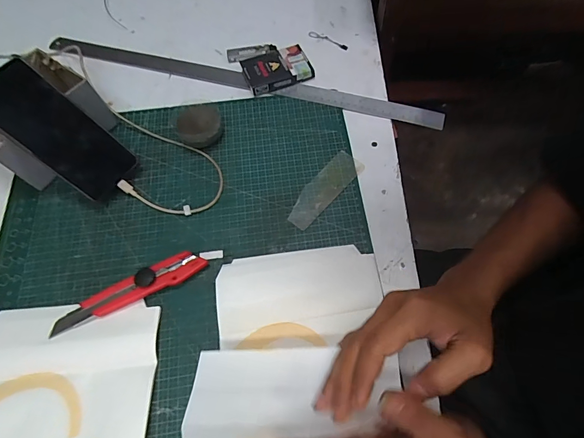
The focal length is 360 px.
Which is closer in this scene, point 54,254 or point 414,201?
point 54,254

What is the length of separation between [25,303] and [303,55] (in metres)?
0.48

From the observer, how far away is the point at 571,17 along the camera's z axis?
0.54 metres

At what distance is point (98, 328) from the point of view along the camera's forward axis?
1.321ft

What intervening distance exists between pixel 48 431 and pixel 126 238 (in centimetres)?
20.3

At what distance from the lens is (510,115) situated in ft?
3.99

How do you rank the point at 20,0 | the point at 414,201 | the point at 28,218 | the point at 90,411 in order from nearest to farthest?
the point at 90,411
the point at 28,218
the point at 20,0
the point at 414,201

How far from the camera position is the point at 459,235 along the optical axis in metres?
1.11

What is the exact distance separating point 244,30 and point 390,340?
57.1cm

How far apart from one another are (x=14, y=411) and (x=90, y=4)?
26.85 inches

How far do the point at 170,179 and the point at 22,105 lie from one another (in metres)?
0.17

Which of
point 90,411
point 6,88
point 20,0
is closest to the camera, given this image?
point 90,411

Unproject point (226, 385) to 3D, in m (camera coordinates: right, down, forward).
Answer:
(-0.054, 0.140, 0.306)

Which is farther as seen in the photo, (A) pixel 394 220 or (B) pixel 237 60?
(B) pixel 237 60

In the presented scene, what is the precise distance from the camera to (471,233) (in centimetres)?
110.3

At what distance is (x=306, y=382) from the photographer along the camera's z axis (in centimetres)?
29.1

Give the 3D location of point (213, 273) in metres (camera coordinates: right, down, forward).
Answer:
(-0.090, 0.064, 0.427)

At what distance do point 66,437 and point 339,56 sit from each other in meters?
0.59

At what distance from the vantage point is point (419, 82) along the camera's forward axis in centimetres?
105.9

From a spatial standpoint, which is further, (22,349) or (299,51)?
(299,51)

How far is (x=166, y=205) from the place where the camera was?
1.548 ft

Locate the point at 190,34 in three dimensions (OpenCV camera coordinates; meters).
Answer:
(-0.172, -0.318, 0.631)

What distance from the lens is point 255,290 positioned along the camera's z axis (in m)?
0.40
